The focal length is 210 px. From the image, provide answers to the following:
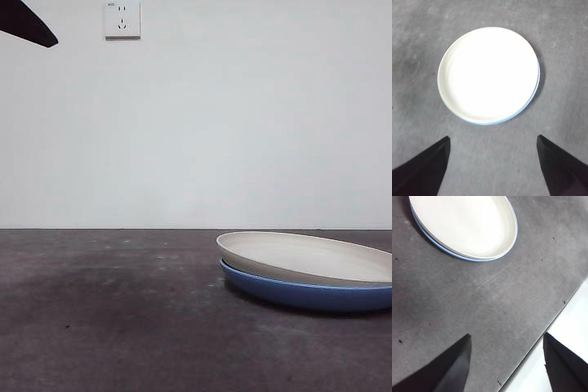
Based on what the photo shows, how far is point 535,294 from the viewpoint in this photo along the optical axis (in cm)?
41.5

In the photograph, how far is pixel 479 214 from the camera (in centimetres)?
41.2

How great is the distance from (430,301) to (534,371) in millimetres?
211

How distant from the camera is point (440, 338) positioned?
314 millimetres

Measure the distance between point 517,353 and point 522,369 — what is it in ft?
0.09

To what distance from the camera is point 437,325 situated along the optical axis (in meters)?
0.32

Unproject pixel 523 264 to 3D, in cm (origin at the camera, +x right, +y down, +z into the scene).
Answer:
(7.1, -6.2, 42.7)

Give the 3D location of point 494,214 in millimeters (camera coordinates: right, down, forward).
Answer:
(10, -164, 428)

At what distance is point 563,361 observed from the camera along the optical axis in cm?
8.5

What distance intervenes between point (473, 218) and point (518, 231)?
0.10 metres

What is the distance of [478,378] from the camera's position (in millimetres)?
319

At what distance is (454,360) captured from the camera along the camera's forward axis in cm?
9.4

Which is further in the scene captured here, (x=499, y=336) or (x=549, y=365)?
(x=499, y=336)

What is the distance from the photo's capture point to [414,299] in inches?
12.40

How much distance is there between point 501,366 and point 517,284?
15.4cm

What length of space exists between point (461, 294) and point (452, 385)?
0.854 feet

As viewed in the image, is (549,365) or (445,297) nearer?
(549,365)

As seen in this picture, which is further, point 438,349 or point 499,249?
point 499,249

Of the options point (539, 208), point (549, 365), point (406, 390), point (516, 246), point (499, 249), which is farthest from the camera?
point (539, 208)

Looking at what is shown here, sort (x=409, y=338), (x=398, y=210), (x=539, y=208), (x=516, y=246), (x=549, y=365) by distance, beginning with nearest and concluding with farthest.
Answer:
(x=549, y=365)
(x=409, y=338)
(x=398, y=210)
(x=516, y=246)
(x=539, y=208)

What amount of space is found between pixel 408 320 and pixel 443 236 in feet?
0.49

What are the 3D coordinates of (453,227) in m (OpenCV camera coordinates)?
(-0.064, -0.119, 0.377)

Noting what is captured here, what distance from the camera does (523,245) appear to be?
17.42 inches
